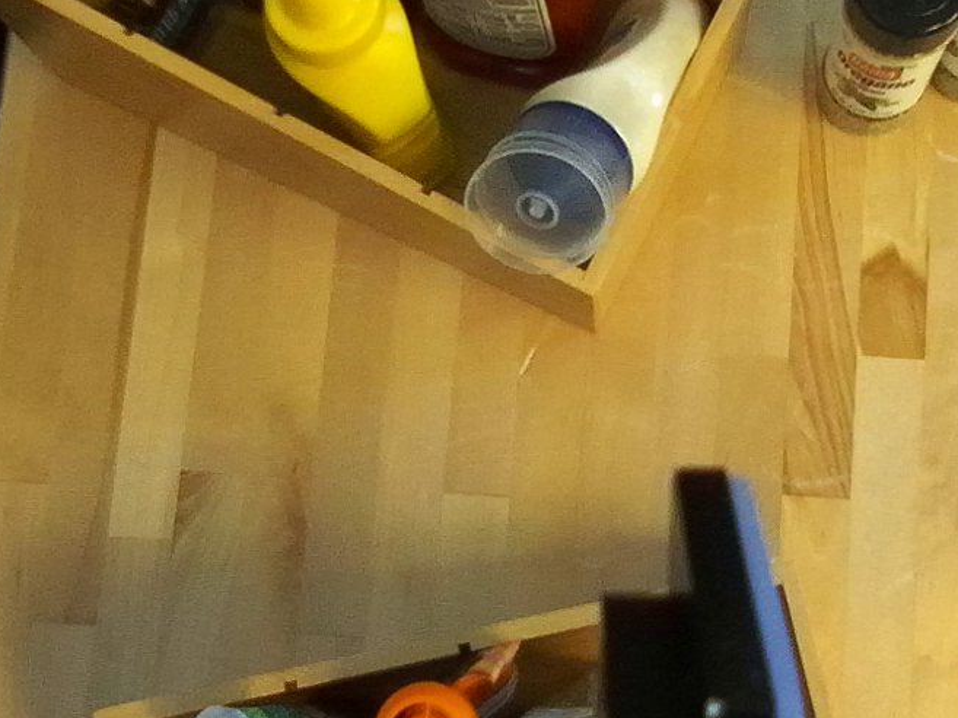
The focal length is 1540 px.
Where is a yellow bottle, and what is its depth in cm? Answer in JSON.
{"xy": [341, 40], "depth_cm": 52.3}
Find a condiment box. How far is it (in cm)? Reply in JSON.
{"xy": [216, 95], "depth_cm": 57.2}
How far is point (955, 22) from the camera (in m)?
0.571
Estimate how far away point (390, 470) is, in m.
0.645
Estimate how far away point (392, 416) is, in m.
0.648
